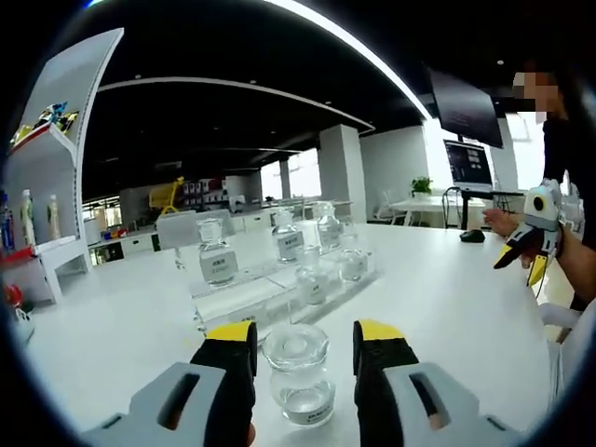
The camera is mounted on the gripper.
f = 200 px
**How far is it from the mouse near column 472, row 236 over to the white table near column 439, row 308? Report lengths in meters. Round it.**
0.43 meters

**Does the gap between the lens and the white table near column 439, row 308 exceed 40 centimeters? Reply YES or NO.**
NO

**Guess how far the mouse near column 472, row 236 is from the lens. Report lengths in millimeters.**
466 millimeters

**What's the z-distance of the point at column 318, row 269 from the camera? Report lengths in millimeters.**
296 millimeters

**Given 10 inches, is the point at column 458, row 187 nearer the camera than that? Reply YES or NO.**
NO

